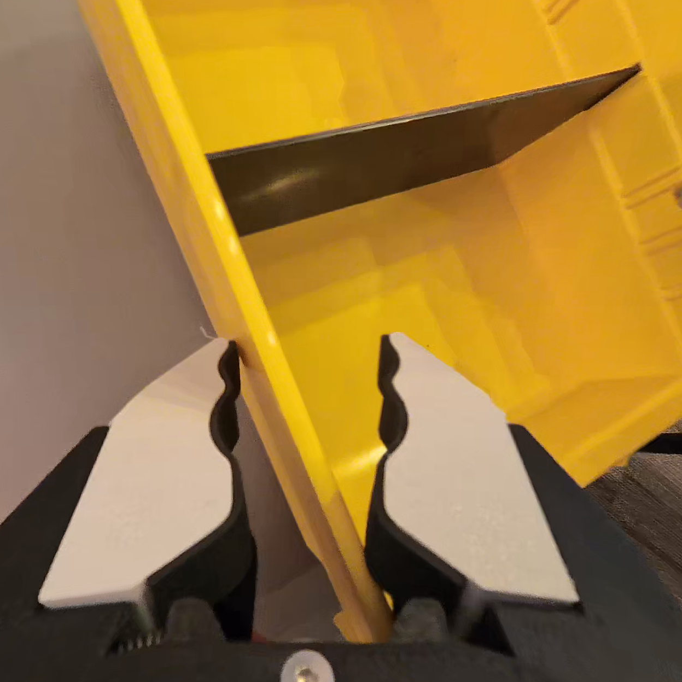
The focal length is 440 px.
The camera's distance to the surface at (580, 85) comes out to 18.5 centimeters.
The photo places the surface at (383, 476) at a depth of 7.8 centimeters.
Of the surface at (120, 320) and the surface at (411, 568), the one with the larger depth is the surface at (120, 320).
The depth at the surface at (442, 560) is 6.4 centimeters.
